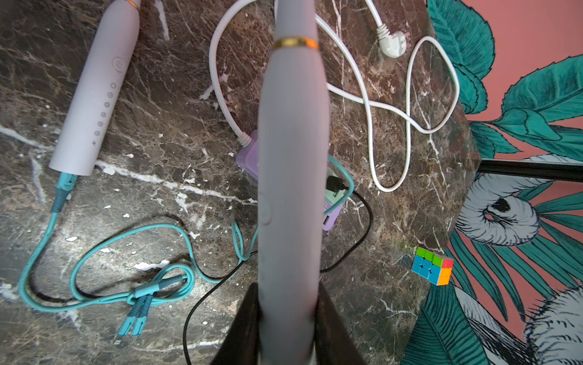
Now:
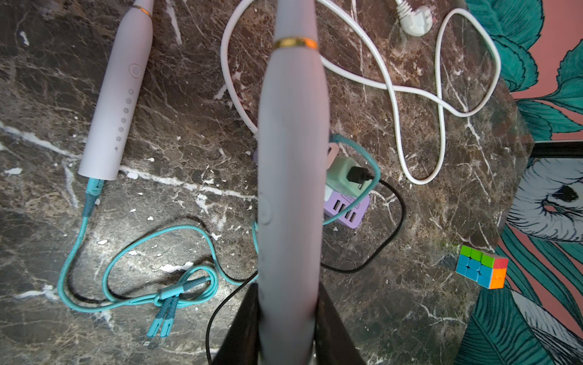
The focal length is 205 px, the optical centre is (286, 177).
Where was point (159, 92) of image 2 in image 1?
[142, 87]
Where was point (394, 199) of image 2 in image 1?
[363, 204]
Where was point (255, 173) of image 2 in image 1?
[237, 175]
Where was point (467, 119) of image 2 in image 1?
[430, 135]
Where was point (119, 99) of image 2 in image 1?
[99, 92]
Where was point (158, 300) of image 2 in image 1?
[132, 299]
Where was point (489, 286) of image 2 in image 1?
[437, 282]
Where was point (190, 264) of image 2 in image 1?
[166, 262]
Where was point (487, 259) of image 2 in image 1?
[437, 260]
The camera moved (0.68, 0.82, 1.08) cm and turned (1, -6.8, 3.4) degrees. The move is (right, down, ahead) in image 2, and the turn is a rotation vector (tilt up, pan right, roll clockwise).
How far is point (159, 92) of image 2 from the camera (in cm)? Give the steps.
Match in image 1: (142, 87)
Lens distortion: small, but non-square pixels can throw off triangulation
Estimated depth ≈ 19.2 cm
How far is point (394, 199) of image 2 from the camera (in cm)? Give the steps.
Match in image 1: (363, 204)
Lens distortion: small
Without the rotation = (363, 204) rotated by (-1, 6.8, -3.4) degrees = (394, 204)
Parallax in y = 204 - 199 = 5 px, too small to triangulate
Estimated depth ≈ 33.5 cm
